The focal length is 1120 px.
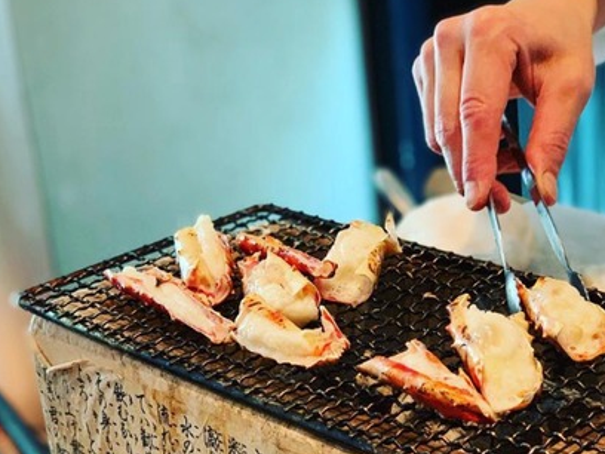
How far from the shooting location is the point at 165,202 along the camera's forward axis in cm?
102

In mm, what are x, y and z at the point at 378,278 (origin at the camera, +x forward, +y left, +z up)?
(1044, -71, -48)

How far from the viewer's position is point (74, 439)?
1151mm

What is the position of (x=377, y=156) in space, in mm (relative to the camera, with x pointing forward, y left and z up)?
(978, -65, 61)

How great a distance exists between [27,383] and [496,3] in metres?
0.58

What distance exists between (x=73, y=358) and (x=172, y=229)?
0.58ft

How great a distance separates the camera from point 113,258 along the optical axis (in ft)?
3.49

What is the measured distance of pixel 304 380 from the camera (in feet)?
3.14

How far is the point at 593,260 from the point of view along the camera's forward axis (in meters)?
0.96

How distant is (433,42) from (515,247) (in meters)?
0.19

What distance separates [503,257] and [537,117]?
14 centimetres

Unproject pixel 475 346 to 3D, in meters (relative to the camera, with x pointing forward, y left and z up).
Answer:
(0.92, -0.14, -0.10)

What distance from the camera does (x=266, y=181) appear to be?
1.00 metres

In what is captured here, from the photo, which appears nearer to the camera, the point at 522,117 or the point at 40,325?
the point at 522,117

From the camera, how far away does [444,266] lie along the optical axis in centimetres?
104

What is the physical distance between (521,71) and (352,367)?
11.3 inches

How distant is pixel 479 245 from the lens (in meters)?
1.00

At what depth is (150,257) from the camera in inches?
41.6

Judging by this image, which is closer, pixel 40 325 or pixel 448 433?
pixel 448 433

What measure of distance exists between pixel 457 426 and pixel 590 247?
20 centimetres
